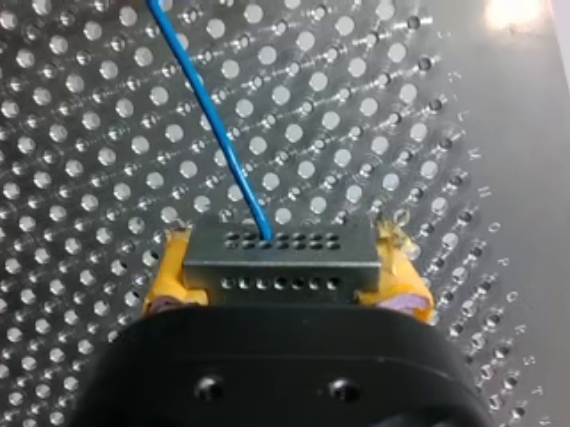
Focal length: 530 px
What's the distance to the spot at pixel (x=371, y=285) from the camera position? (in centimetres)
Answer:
12.5
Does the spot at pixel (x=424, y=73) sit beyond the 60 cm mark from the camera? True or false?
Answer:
False.
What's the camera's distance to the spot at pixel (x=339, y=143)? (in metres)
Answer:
0.276
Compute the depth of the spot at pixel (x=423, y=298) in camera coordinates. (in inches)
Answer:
5.0
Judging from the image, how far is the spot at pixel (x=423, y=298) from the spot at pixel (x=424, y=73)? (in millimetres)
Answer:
166
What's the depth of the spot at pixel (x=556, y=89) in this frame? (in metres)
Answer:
0.260
